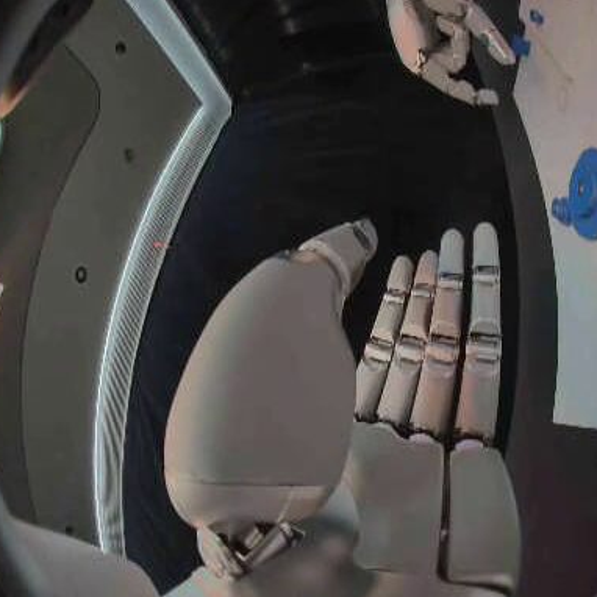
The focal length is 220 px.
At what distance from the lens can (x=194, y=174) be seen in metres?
1.386

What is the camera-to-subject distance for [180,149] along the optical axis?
4.378 ft

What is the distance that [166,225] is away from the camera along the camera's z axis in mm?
1240

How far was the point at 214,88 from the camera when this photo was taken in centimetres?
152.1
